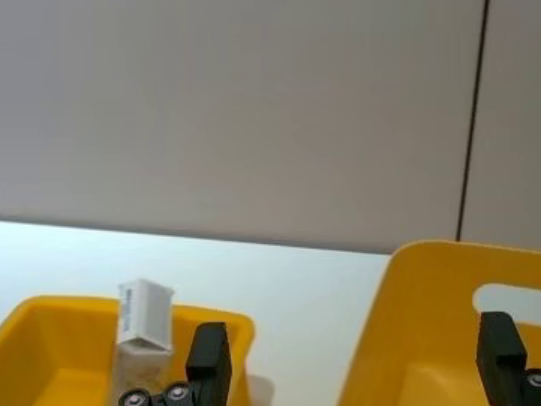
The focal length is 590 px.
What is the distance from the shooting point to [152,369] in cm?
35.7

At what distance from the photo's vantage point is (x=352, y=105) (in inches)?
20.96

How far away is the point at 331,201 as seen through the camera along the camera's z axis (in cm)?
58.9

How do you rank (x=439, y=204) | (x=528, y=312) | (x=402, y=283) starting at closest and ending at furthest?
1. (x=402, y=283)
2. (x=528, y=312)
3. (x=439, y=204)

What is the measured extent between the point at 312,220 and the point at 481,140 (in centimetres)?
18.6

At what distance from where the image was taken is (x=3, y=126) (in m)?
0.626

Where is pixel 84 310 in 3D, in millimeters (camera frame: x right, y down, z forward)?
(-135, 80, 440)

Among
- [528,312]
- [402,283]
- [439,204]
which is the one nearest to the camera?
[402,283]

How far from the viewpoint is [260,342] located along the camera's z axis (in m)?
0.496

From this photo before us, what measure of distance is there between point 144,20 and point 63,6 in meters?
0.073

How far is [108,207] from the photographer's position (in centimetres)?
65.2

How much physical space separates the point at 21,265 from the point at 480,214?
458 millimetres

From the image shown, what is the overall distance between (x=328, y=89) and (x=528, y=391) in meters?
0.414

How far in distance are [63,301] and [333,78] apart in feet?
0.941

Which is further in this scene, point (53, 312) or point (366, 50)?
point (366, 50)

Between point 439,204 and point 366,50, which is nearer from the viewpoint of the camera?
point 366,50

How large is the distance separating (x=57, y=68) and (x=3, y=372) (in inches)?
11.39

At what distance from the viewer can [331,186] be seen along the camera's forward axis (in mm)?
579

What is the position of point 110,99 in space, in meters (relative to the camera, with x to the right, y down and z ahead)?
(-0.150, -0.097, 0.584)

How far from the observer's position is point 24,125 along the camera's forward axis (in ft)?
2.033

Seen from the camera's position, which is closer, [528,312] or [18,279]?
[528,312]

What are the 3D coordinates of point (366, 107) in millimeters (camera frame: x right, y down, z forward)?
(87, -85, 530)

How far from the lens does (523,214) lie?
1.798ft
